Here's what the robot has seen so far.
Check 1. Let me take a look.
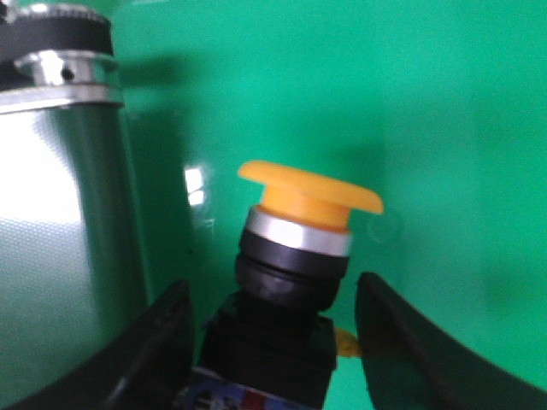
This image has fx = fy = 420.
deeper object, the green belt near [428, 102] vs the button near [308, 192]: the green belt
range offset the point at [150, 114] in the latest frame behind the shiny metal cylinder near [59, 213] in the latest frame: 6.4 cm
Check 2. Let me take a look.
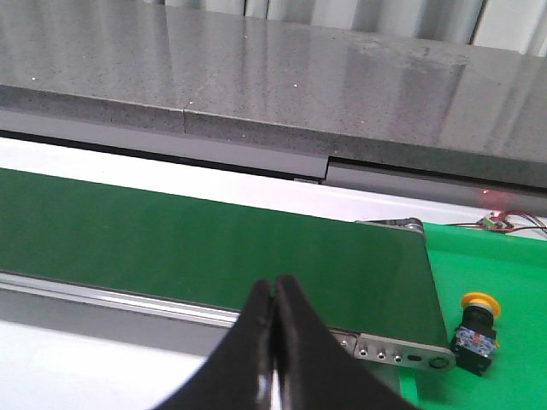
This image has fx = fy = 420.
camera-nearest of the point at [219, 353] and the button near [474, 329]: the point at [219, 353]
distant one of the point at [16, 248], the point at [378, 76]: the point at [378, 76]
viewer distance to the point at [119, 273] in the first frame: 12.5 cm
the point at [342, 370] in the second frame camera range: 7.1 cm
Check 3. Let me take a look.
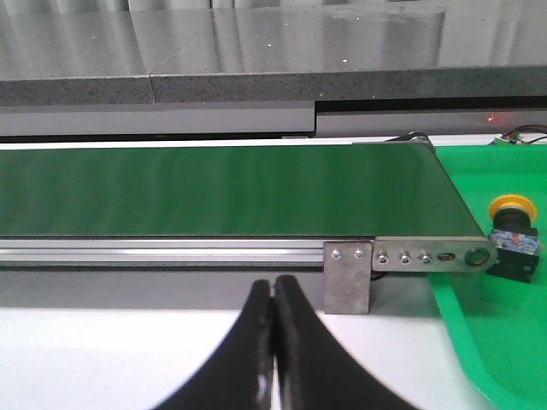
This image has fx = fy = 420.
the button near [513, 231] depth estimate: 34.7 cm
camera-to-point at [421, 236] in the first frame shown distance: 19.5 cm
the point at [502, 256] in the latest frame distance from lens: 33.5 cm
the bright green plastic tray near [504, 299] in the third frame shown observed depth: 32.5 cm
